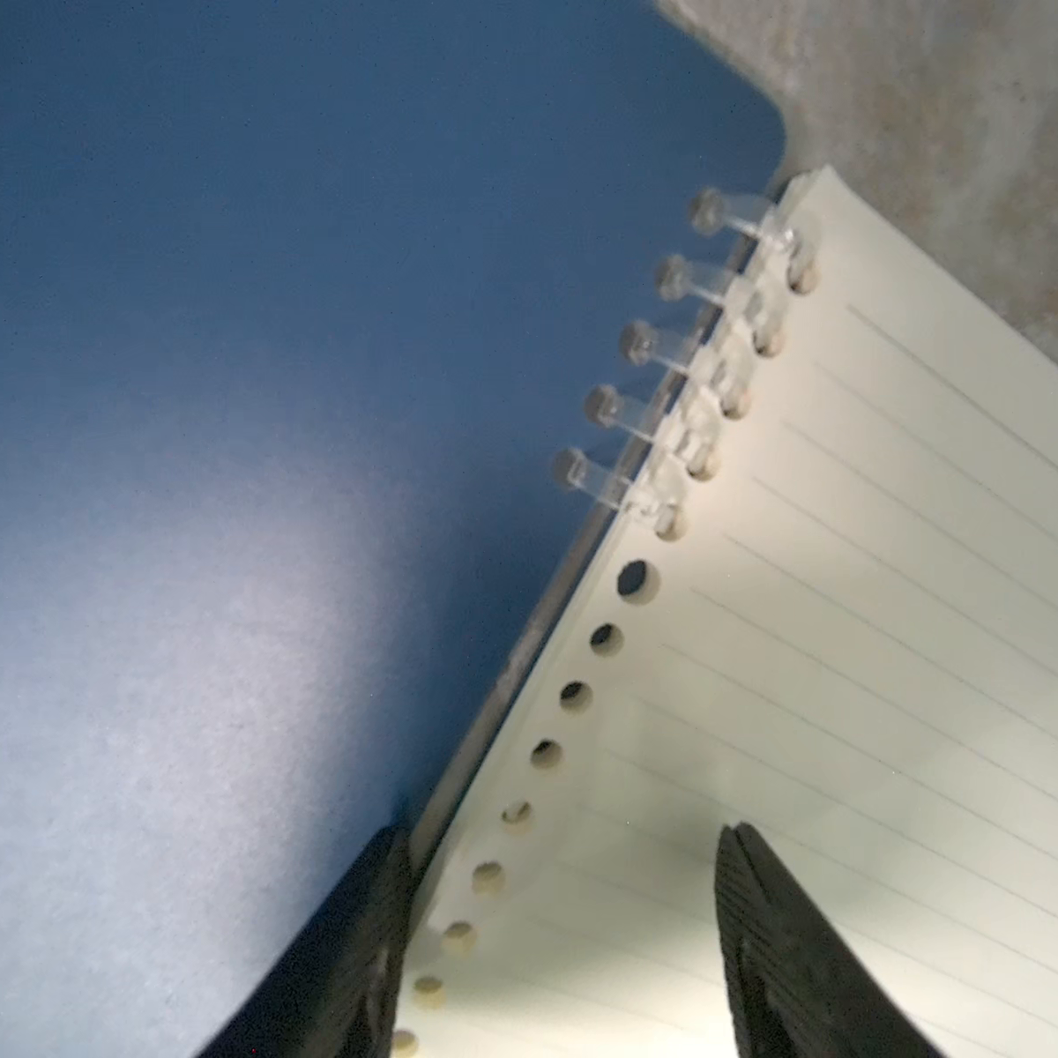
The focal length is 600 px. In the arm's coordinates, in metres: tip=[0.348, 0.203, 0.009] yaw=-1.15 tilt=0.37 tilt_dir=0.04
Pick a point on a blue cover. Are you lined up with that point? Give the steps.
Blue cover: pixel (166, 299)
Spot straight below the gripper: (551, 845)
Gap right in the picture ≈ -0.053 m
Gap up in the picture ≈ 0.080 m
Picture right, in the arm's axes = (cos(yaw), sin(yaw)) = (cos(-1.15), sin(-1.15)) = (0.408, -0.913)
Picture up, in the arm's axes = (-sin(yaw), cos(yaw)) = (0.913, 0.408)
Move = gap right × picture right + gap up × picture up = -0.053 × (0.408, -0.913) + 0.080 × (0.913, 0.408) = (0.051, 0.081) m
Goal = tip + move = (0.348, 0.203) + (0.051, 0.081) = (0.399, 0.284) m
Distance to move = √(0.051² + 0.081²) = 0.096 m
Lined up (within 0.02 m)? 0.096 ≥ 0.02, so no
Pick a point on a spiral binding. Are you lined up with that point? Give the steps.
Spiral binding: pixel (712, 358)
Spot straight below the gripper: (551, 845)
Gap right in the picture ≈ 0.025 m
Gap up in the picture ≈ 0.074 m
Picture right, in the arm's axes = (cos(yaw), sin(yaw)) = (cos(-1.15), sin(-1.15)) = (0.408, -0.913)
Picture up, in the arm's axes = (-sin(yaw), cos(yaw)) = (0.913, 0.408)
Move = gap right × picture right + gap up × picture up = 0.025 × (0.408, -0.913) + 0.074 × (0.913, 0.408) = (0.078, 0.007) m
Goal = tip + move = (0.348, 0.203) + (0.078, 0.007) = (0.426, 0.210) m
Distance to move = √(0.078² + 0.007²) = 0.078 m
Lined up (within 0.02 m)? 0.078 ≥ 0.02, so no
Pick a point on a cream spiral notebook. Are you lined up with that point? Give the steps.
Cream spiral notebook: pixel (948, 644)
Spot straight below the gripper: (551, 845)
Gap right in the picture ≈ 0.073 m
Gap up in the picture ≈ 0.029 m
Picture right, in the arm's axes = (cos(yaw), sin(yaw)) = (cos(-1.15), sin(-1.15)) = (0.408, -0.913)
Picture up, in the arm's axes = (-sin(yaw), cos(yaw)) = (0.913, 0.408)
Move = gap right × picture right + gap up × picture up = 0.073 × (0.408, -0.913) + 0.029 × (0.913, 0.408) = (0.056, -0.055) m
Goal = tip + move = (0.348, 0.203) + (0.056, -0.055) = (0.404, 0.148) m
Distance to move = √(0.056² + (-0.055)²) = 0.078 m
Lined up (within 0.02 m)? 0.078 ≥ 0.02, so no
